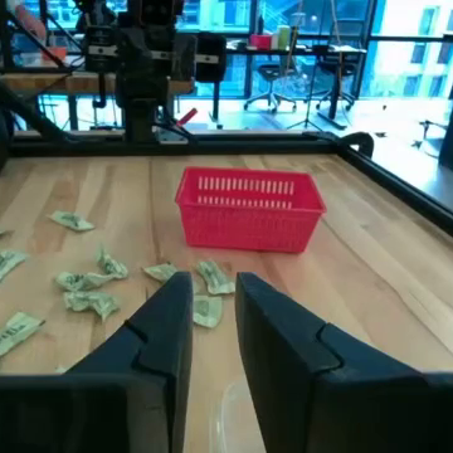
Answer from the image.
What is the forward (approach-axis) distance from the jaw tips to the red basket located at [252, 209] in cm? Roughly is fine. -> 29 centimeters.
Tell me if the tool tip is pointed at the red basket with no more than 4 centimeters of miss. Write 1 for yes and 0 for no. -> 0
